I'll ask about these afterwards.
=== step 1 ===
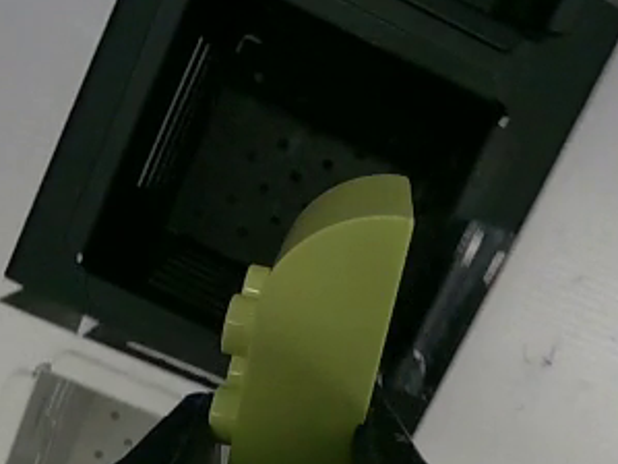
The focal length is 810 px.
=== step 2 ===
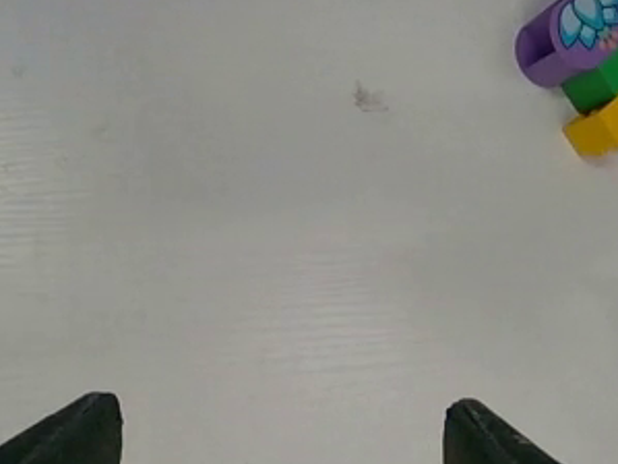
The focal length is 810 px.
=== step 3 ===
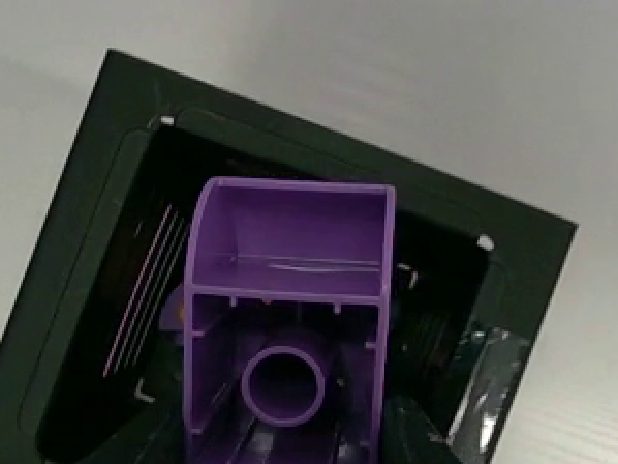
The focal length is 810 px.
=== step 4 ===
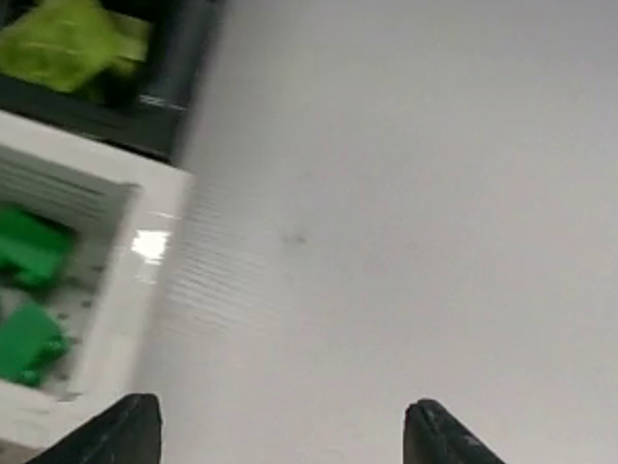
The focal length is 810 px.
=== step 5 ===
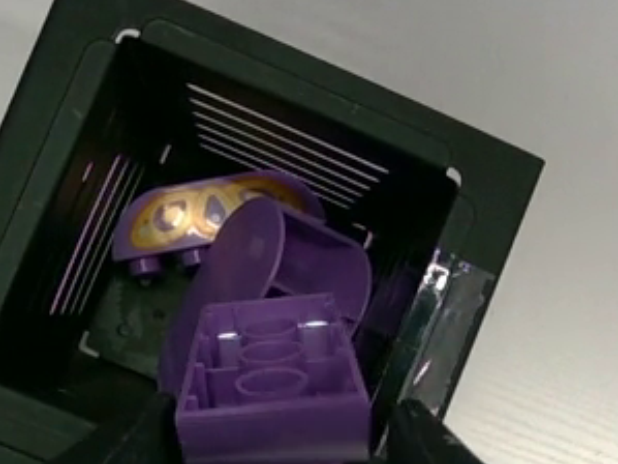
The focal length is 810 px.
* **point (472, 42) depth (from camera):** 311 mm.
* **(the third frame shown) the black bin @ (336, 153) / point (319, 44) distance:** 145 mm.
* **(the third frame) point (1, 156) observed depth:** 302 mm.
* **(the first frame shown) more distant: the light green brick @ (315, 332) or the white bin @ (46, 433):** The white bin.
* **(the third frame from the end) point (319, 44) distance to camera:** 308 mm.
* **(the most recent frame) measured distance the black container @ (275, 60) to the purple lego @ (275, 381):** 67 mm.
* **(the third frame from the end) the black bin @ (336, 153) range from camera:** 173 mm.
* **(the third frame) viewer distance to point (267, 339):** 144 mm.
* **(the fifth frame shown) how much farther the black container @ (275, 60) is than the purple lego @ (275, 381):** 29 mm.
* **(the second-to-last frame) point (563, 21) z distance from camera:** 488 mm.
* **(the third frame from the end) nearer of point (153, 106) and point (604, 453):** Point (153, 106).
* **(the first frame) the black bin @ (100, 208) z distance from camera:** 191 mm.
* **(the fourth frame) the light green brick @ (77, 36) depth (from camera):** 341 mm.
